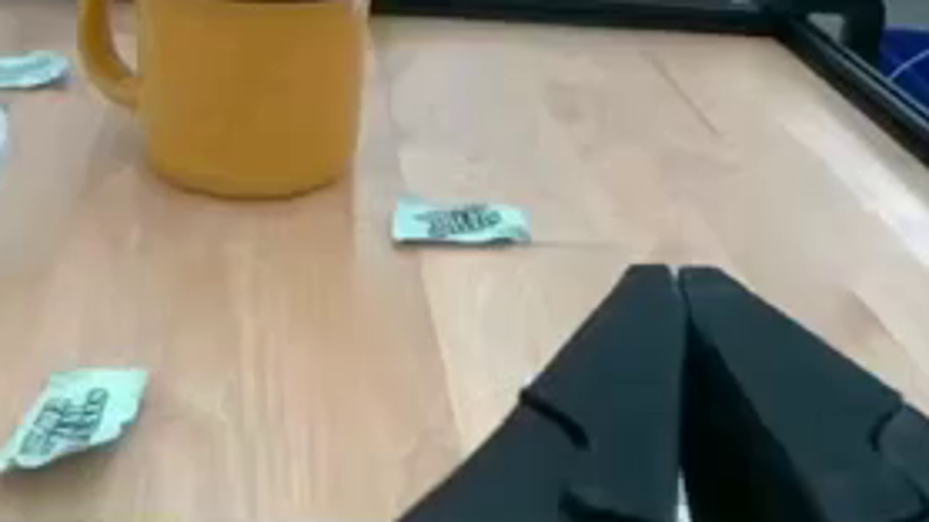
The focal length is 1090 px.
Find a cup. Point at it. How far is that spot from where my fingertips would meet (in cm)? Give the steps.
Where the fingertips would meet: pixel (670, 314), depth ≈ 10.9 cm
Cup: pixel (242, 88), depth ≈ 45.9 cm
Ahead = object depth - fingertip depth = 45.9 - 10.9 = 35.0 cm
Right of the fingertips ≈ -14.7 cm
Down from the fingertips ≈ -3.6 cm
Distance = sqrt(ahead^2 + right^2 + down^2) = sqrt(35.0^2 + (-14.7)^2 + (-3.6)^2) = 38.1 cm
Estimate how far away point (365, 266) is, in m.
0.438
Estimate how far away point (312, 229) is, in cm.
46.0
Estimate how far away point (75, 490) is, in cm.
30.8
